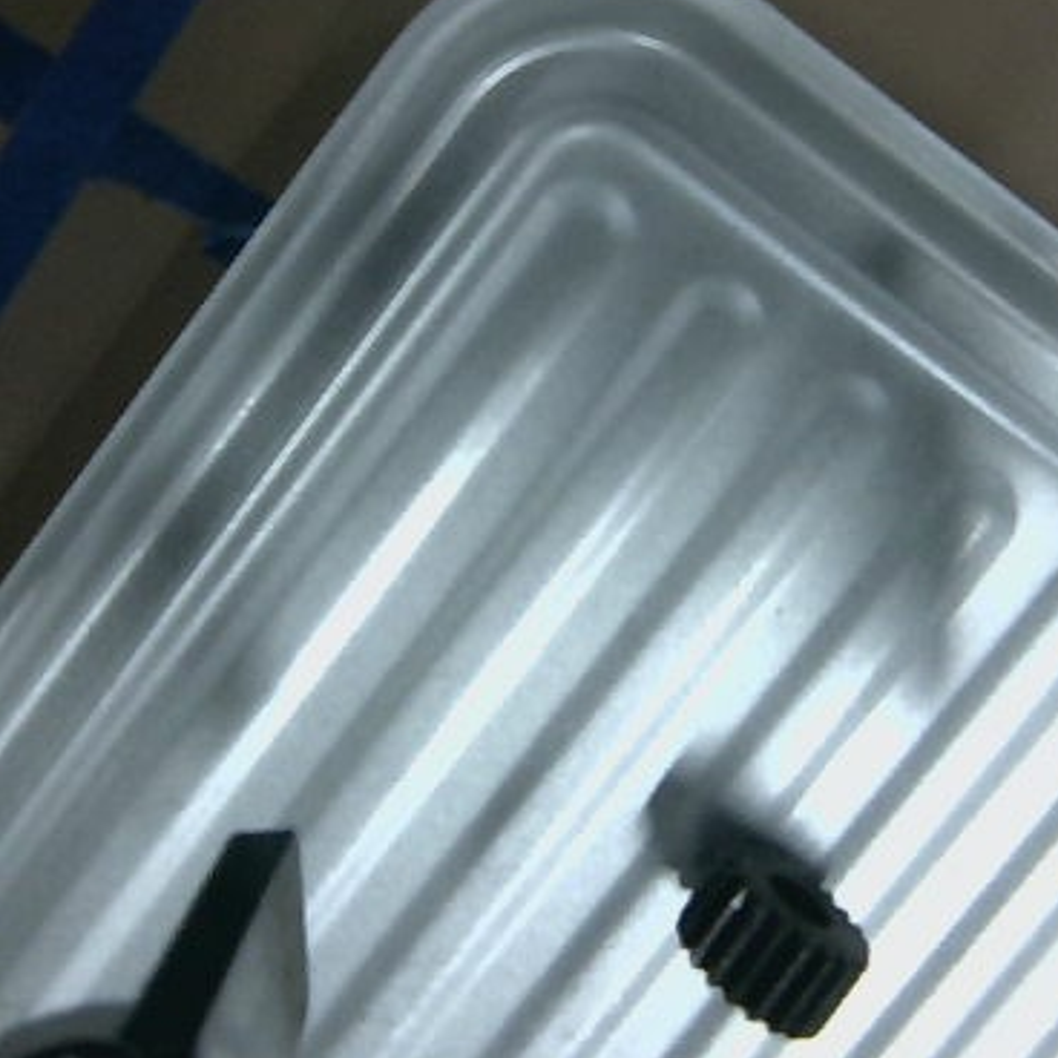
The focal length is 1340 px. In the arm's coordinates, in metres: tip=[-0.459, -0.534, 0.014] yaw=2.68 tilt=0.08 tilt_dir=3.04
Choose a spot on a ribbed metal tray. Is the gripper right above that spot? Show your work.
Ribbed metal tray: at (541, 403)
Where the gripper would land: (684, 808)
Gap right in the image ≈ -0.017 m
Gap up in the image ≈ 0.054 m
Image right, in the arm's axes = (cos(yaw), sin(yaw)) = (cos(2.68), sin(2.68)) = (-0.895, 0.445)
Image up, in the arm's axes = (-sin(yaw), cos(yaw)) = (-0.445, -0.895)
Move = gap right × image right + gap up × image up = -0.017 × (-0.895, 0.445) + 0.054 × (-0.445, -0.895) = (-0.009, -0.056) m
New position = tip + move = (-0.459, -0.534) + (-0.009, -0.056) = (-0.468, -0.590) m
Distance to move = √((-0.009)² + (-0.056)²) = 0.057 m
Lined up (within 0.02 m)? 0.057 ≥ 0.02, so no
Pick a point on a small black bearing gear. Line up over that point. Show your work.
Small black bearing gear: at (769, 950)
Where the gripper would land: (684, 808)
Gap right in the image ≈ 0.008 m
Gap up in the image ≈ -0.011 m
Image right, in the arm's axes = (cos(yaw), sin(yaw)) = (cos(2.68), sin(2.68)) = (-0.895, 0.445)
Image up, in the arm's axes = (-sin(yaw), cos(yaw)) = (-0.445, -0.895)
Move = gap right × image right + gap up × image up = 0.008 × (-0.895, 0.445) + (-0.011) × (-0.445, -0.895) = (-0.002, 0.013) m
New position = tip + move = (-0.459, -0.534) + (-0.002, 0.013) = (-0.461, -0.521) m
Distance to move = √((-0.002)² + 0.013²) = 0.013 m
Lined up before the move (within 0.02 m)? 0.013 < 0.02, so yes
